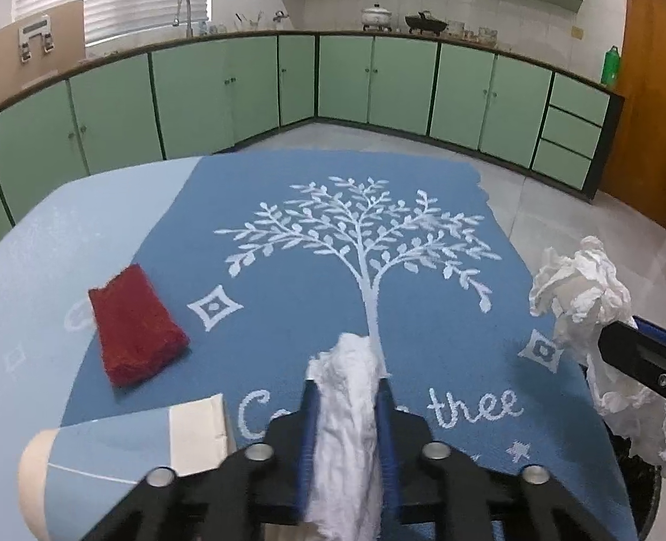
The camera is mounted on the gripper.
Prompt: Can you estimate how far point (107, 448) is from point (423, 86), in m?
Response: 2.28 m

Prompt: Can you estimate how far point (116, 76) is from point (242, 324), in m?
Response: 1.60 m

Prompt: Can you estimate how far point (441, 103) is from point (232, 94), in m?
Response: 1.29 m

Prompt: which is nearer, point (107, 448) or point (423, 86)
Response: Point (107, 448)

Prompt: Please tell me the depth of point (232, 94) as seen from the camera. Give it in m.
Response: 1.69 m

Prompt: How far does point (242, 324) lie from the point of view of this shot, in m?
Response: 0.17 m

